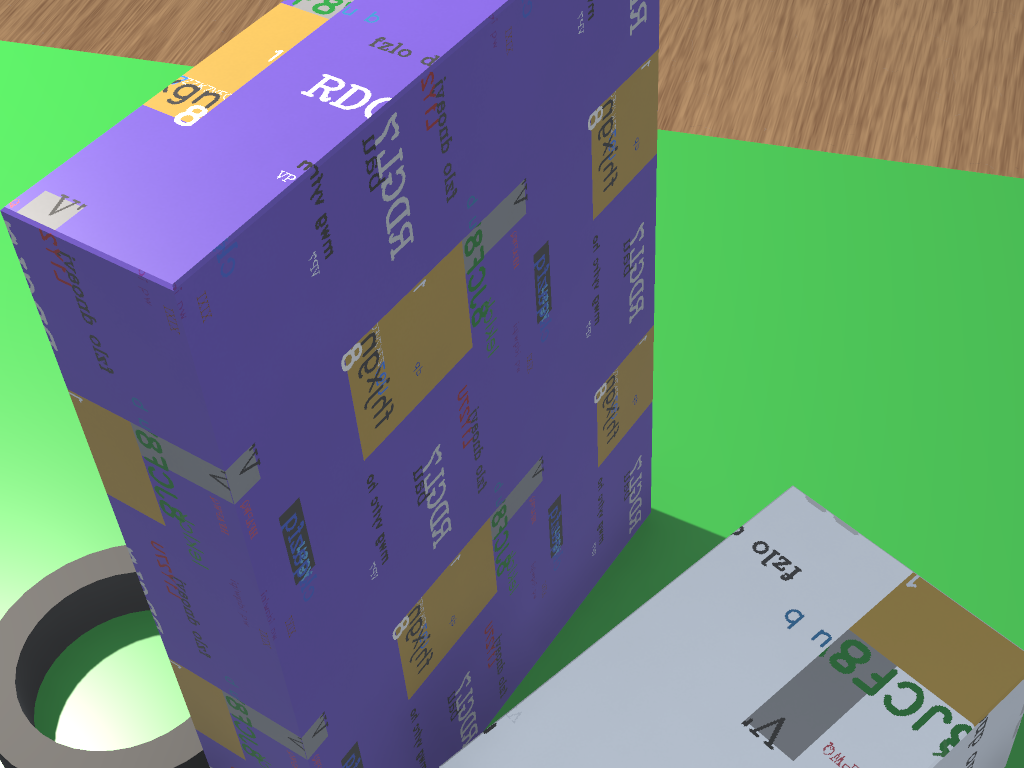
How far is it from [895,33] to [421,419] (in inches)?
70.00

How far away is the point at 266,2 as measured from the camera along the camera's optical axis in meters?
2.179

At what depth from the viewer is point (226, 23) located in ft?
7.040

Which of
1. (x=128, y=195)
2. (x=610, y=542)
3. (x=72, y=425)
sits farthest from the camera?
(x=72, y=425)

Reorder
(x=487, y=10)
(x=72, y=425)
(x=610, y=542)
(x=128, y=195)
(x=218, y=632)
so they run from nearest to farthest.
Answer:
(x=128, y=195), (x=487, y=10), (x=218, y=632), (x=610, y=542), (x=72, y=425)

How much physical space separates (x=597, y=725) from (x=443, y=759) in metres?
0.075

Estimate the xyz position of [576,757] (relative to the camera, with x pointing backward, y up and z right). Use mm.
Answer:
(-460, -113, 19)

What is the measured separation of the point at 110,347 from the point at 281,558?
0.240 feet

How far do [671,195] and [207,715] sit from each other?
0.386m

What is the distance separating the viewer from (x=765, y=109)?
6.348 ft

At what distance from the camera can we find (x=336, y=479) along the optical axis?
386mm

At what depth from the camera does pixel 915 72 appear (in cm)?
197.3

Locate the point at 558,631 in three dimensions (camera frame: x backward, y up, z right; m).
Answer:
(-0.567, -0.092, 0.017)

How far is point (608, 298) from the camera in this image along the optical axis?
49.0 centimetres

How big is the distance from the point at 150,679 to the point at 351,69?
0.966 feet

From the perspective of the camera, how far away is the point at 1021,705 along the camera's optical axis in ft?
1.600

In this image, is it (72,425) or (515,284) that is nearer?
(515,284)

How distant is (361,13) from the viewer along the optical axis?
0.371m

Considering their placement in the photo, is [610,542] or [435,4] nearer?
[435,4]

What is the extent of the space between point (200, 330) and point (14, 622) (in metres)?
0.284

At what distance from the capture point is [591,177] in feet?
1.463

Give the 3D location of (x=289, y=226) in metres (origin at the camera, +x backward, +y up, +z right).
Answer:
(-0.329, 0.034, -0.048)
